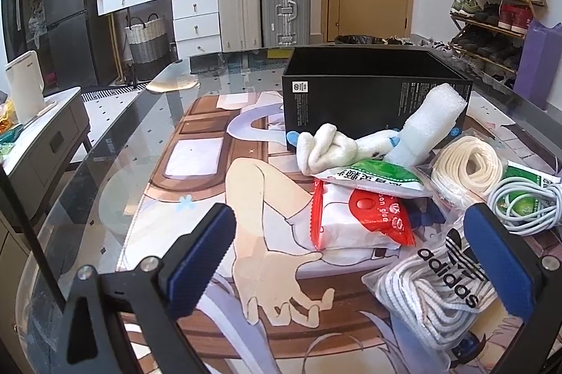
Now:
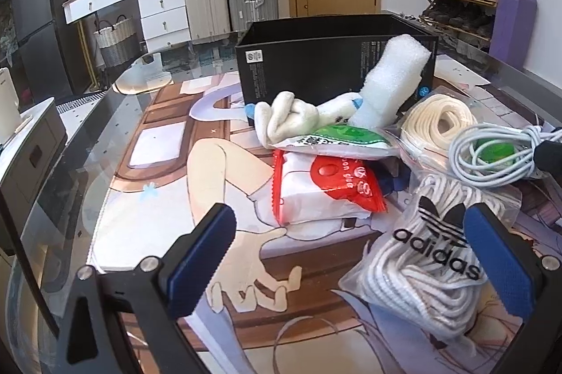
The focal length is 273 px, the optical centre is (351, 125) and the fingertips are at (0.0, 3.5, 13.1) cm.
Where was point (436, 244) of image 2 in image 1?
[450, 269]
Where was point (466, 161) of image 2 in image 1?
[501, 211]
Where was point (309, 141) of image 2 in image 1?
[349, 174]
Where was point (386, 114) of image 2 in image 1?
[420, 155]
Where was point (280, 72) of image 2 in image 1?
[322, 103]
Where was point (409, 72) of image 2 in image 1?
[446, 121]
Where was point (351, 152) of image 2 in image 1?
[388, 189]
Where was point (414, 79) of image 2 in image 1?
[449, 126]
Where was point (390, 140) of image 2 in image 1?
[422, 179]
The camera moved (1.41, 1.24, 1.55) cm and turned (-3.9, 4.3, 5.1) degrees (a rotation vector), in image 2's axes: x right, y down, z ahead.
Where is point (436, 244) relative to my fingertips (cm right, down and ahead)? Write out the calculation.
In image 1: (450, 269)
Lens distortion: too large to triangulate
Estimated depth ≈ 11.7 cm
Right of the camera ≈ 4.1 cm
Down from the camera ≈ 5.7 cm
Offset = (right, down, depth) - fingertips = (4.1, 5.7, 11.7) - (0.0, 3.5, 13.1) = (4.1, 2.2, -1.4) cm
Between the fingers? maybe
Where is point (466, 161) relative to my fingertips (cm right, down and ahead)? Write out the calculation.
In image 1: (501, 211)
Lens distortion: significant, but it mostly cancels in the depth
Corrected for the turn = (501, 211) rotated by (3.9, -4.3, -5.1) degrees = (479, 176)
Disparity in y = 176 - 161 = 15 px
Pixels from centre = 176 - 125 = 51 px
Depth = (focal length * move down - pixels from centre * move ahead) / disparity = (273 * 1.24 - 51 * 1.55) / 15 = (338.52 - 79.05) / 15 = 259.47 / 15 = 17.3 cm
Right of the camera ≈ 7.8 cm
Down from the camera ≈ 2.4 cm
Offset = (right, down, depth) - fingertips = (7.8, 2.4, 17.3) - (0.0, 3.5, 13.1) = (7.8, -1.1, 4.2) cm
Between the fingers? no
